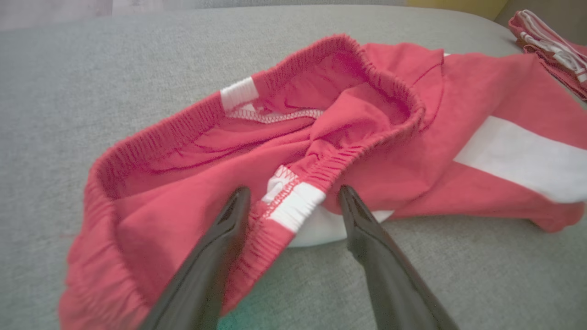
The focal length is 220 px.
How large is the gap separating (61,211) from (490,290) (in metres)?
0.23

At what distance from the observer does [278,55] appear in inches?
7.78

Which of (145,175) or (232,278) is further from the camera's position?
(145,175)

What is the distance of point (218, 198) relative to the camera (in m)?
0.10

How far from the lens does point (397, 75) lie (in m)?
0.14

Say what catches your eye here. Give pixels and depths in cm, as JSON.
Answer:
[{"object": "elastic waistband", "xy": [297, 206], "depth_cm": 9.3}]

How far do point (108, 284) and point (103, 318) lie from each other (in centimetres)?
1.0

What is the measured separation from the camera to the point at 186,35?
20.5 centimetres

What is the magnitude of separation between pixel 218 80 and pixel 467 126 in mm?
164

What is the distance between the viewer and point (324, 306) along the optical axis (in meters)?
0.10

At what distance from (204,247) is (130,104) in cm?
12.7

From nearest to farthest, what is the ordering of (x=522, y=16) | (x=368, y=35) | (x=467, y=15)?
1. (x=368, y=35)
2. (x=522, y=16)
3. (x=467, y=15)

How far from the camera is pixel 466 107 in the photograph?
119mm

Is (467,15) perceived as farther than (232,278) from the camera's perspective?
Yes

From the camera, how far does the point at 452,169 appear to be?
0.399 feet

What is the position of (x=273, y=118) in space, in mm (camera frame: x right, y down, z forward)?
(-12, -35, 135)

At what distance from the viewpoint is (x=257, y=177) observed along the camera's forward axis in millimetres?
110

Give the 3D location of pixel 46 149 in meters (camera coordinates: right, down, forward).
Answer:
(-0.138, -0.014, 0.118)
